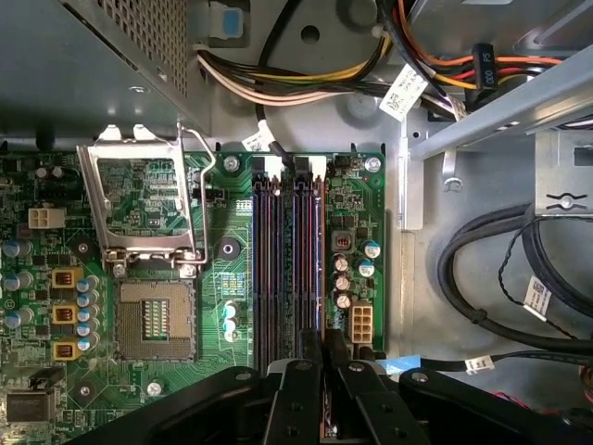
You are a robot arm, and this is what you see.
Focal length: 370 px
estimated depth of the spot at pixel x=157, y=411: 85 mm.
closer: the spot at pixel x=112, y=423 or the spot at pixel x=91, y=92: The spot at pixel x=112, y=423.
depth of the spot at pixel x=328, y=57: 194 mm.
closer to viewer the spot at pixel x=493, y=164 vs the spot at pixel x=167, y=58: The spot at pixel x=167, y=58.
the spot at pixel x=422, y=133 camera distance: 192 mm.
